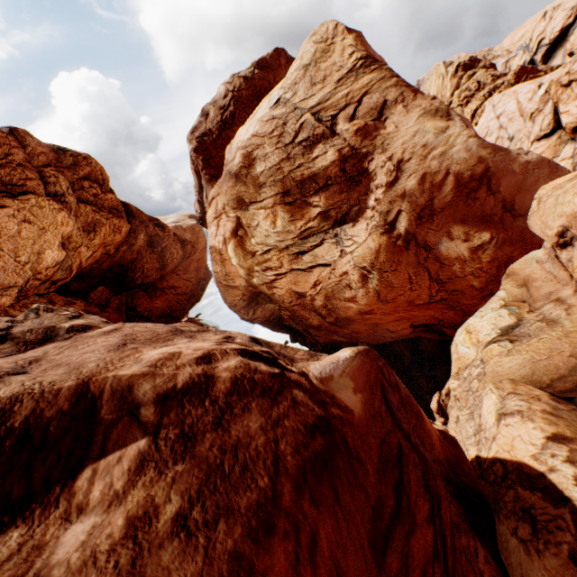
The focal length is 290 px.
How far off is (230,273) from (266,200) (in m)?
7.06

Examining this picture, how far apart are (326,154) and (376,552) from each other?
22.2m

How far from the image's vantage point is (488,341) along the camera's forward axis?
13.2 m

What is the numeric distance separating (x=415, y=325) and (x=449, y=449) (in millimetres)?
13900

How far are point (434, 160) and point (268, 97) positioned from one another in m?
18.6

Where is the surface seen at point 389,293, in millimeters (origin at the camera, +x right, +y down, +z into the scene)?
(7009, 343, 19938)

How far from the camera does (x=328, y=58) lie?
25672 mm

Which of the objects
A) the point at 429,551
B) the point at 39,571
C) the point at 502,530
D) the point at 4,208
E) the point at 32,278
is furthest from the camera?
the point at 32,278

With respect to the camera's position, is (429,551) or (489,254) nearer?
(429,551)

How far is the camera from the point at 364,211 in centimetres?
2119

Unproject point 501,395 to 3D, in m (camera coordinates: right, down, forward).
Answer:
(6.87, 3.44, 9.30)

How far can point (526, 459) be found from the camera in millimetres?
7250

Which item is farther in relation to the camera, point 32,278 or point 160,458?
point 32,278

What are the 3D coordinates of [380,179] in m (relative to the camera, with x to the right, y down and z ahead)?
(6.42, -7.62, 20.23)

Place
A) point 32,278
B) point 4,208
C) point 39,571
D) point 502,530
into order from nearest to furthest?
point 39,571 → point 502,530 → point 4,208 → point 32,278

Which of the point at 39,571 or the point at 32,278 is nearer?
the point at 39,571

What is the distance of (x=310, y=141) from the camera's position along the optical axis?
22.5m

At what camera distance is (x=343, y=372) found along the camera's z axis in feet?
18.2

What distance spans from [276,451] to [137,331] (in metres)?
4.57

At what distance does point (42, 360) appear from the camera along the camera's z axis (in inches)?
209

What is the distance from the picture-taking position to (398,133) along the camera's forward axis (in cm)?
2106

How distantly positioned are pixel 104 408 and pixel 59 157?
3186cm

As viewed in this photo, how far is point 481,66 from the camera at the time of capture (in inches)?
2386
